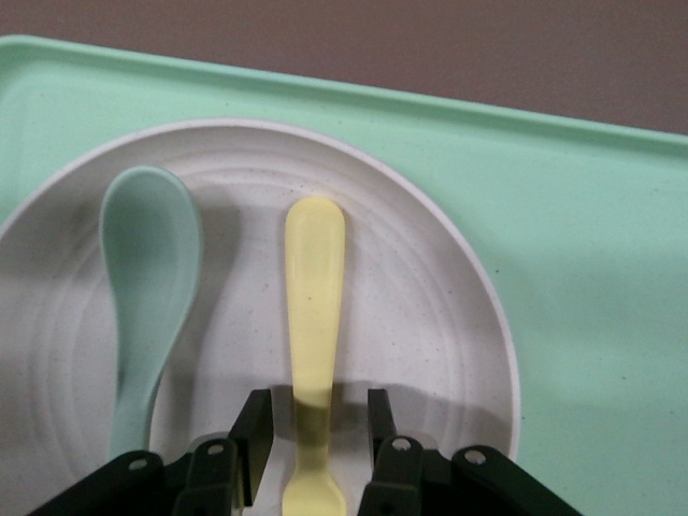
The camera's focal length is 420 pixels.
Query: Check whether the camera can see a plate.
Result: yes
